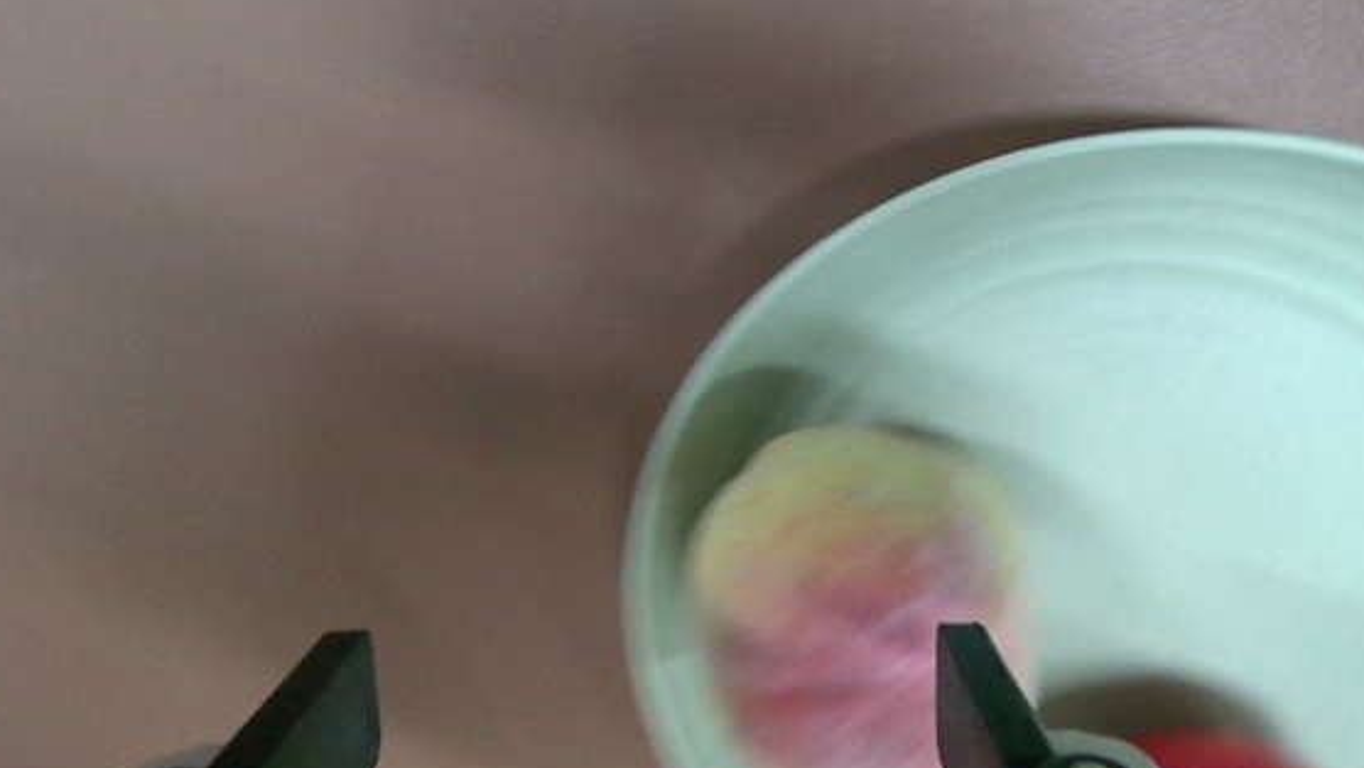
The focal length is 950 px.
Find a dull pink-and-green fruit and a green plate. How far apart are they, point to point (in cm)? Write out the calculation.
Dull pink-and-green fruit: at (857, 538), depth ≈ 17.8 cm
Green plate: at (1213, 344), depth ≈ 20.2 cm
Difference in the image plane ≈ 8.7 cm
Depth difference = 20.2 - 17.8 = 2.4 cm
Distance = √(difference in the image plane² + depth difference²) = √(8.7² + 2.4²) = 9.0 cm
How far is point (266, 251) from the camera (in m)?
0.255
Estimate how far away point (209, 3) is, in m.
0.240
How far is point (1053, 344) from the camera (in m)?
0.210
